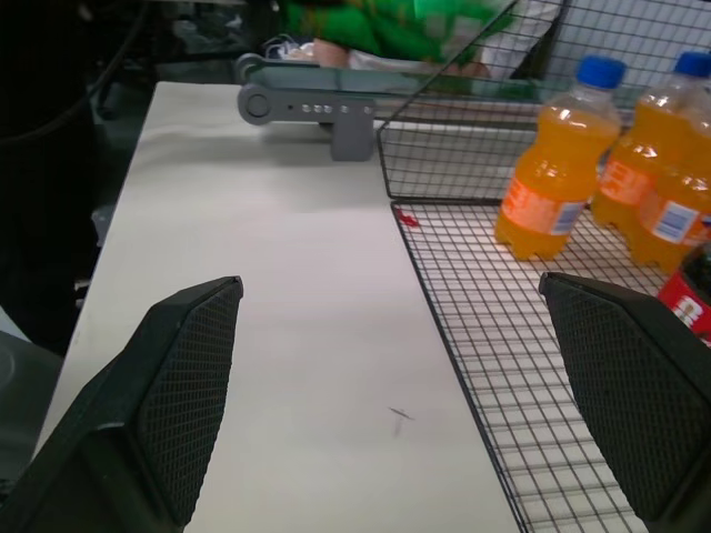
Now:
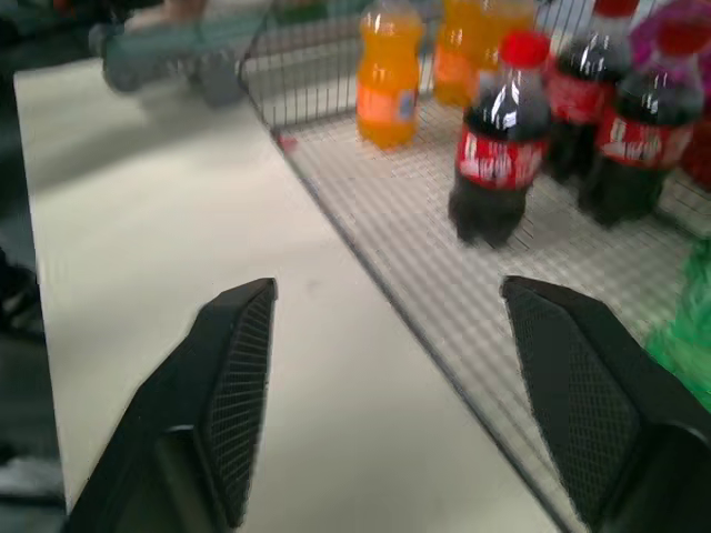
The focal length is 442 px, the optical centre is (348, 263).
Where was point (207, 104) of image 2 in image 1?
[331, 154]
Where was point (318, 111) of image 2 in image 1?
[450, 194]
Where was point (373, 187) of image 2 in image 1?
[502, 304]
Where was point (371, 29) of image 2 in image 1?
[554, 122]
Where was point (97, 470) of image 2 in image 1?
on the gripper
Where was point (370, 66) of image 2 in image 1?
[537, 161]
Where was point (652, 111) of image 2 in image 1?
out of view
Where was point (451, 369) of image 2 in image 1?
out of view
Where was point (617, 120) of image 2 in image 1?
out of view
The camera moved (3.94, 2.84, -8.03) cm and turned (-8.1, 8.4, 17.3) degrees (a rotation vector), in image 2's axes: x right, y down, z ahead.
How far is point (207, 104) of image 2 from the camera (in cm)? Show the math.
Match in image 1: (331, 154)
Lens distortion: small
Corrected for the turn = (331, 154) rotated by (8.1, -8.4, -17.3) degrees = (220, 103)
Parallax in x = 220 - 207 = 13 px
Pixels from centre = 220 - 348 = -128 px
Depth = (focal length · move right - pixels from centre · move ahead) / parallax = (442 · 3.94 - (-128) · (-8.03)) / 13 = (1741.48 - 1027.84) / 13 = 713.64 / 13 = 54.9 cm
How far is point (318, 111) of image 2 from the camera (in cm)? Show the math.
Match in image 1: (450, 194)
Lens distortion: small
Corrected for the turn = (450, 194) rotated by (8.1, -8.4, -17.3) degrees = (352, 113)
Parallax in x = 352 - 318 = 34 px
Pixels from centre = 352 - 348 = 4 px
Depth = (focal length · move right - pixels from centre · move ahead) / parallax = (442 · 3.94 - 4 · (-8.03)) / 34 = (1741.48 - (-32.12)) / 34 = 1773.6 / 34 = 52.2 cm
